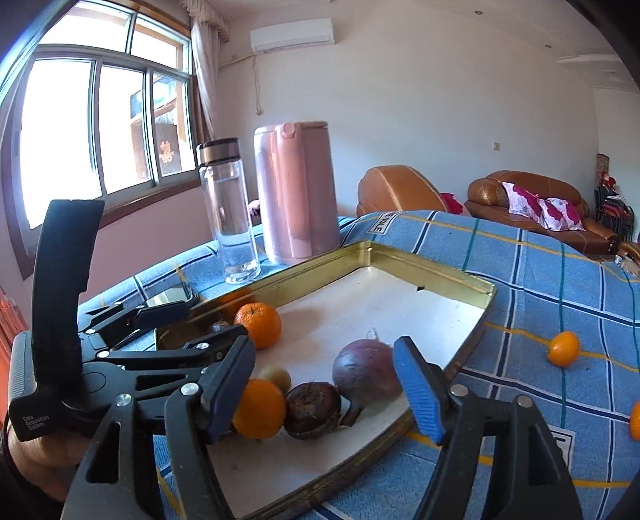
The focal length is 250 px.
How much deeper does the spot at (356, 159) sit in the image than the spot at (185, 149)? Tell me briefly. About 1.8 ft further away.
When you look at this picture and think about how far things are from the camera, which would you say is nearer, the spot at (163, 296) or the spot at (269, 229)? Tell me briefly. Going with the spot at (163, 296).
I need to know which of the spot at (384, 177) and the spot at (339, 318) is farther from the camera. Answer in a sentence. It would be the spot at (384, 177).
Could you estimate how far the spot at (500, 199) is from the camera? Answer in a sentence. The spot at (500, 199) sits about 5.9 ft away.
